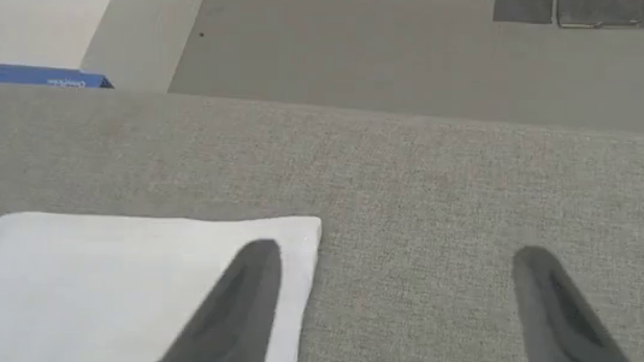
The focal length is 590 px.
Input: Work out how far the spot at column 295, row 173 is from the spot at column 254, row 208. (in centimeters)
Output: Looks like 2.5 centimeters.
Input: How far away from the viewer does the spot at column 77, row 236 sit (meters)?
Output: Approximately 0.253 meters.
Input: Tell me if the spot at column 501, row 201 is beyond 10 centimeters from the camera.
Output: yes
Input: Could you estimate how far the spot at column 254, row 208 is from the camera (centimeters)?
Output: Roughly 26.7 centimeters from the viewpoint.
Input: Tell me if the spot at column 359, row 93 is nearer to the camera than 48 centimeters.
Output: no
